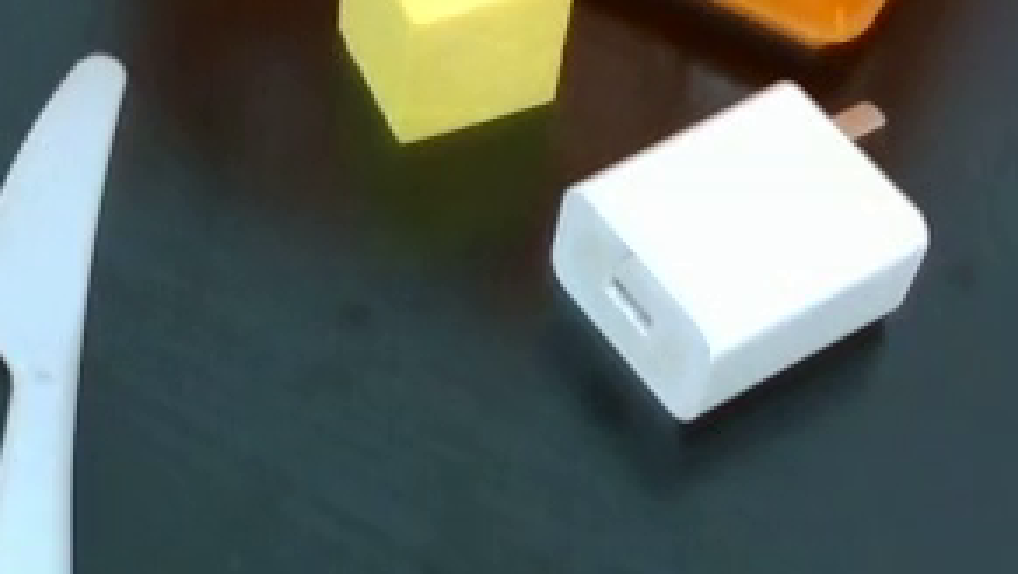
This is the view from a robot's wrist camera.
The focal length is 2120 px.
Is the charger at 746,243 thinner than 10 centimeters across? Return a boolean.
true
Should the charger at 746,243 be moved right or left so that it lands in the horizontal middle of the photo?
left
